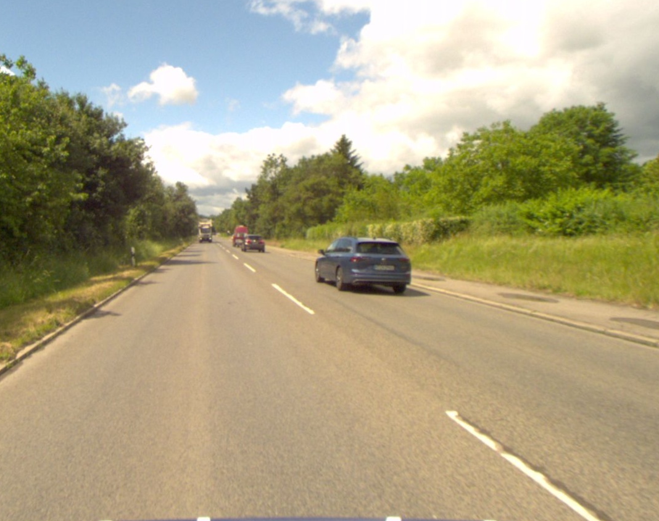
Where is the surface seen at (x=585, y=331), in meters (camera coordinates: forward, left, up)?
(10.66, -4.06, -1.16)

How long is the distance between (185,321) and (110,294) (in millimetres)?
4386

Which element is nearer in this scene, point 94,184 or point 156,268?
point 156,268

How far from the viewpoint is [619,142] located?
6719cm

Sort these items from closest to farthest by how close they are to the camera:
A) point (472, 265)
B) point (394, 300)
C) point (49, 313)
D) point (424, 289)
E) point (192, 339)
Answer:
point (192, 339) → point (49, 313) → point (424, 289) → point (394, 300) → point (472, 265)

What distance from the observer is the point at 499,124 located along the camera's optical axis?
4130 cm

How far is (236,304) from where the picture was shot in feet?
41.8

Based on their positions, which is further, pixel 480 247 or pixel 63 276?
pixel 480 247

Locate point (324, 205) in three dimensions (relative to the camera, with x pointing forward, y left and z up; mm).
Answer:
(66821, 1280, 6499)

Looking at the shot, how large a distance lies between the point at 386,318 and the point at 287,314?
185 centimetres

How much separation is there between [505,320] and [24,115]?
14923 mm

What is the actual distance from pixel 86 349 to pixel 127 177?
23.4 meters

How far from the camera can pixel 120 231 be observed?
1494 inches

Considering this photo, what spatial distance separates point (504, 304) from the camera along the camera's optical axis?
13978 millimetres

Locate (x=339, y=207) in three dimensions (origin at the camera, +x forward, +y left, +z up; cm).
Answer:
(6386, -38, 590)

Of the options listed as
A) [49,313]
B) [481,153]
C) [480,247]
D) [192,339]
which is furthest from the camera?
[481,153]

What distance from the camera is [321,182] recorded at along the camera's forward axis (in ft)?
222

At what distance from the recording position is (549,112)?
67.2 m

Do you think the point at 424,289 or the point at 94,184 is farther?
the point at 94,184

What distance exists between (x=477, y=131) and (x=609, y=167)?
1249 inches

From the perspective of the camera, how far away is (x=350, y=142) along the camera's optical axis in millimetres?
81609

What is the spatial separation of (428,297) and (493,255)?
9955 millimetres

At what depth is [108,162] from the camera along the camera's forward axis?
28.1 metres
